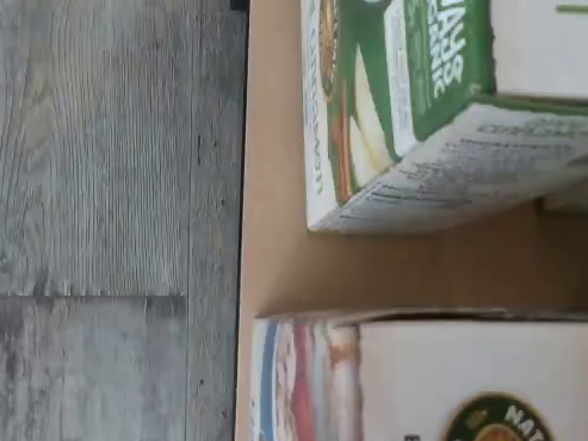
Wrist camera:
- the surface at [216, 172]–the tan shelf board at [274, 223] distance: 9.4 cm.
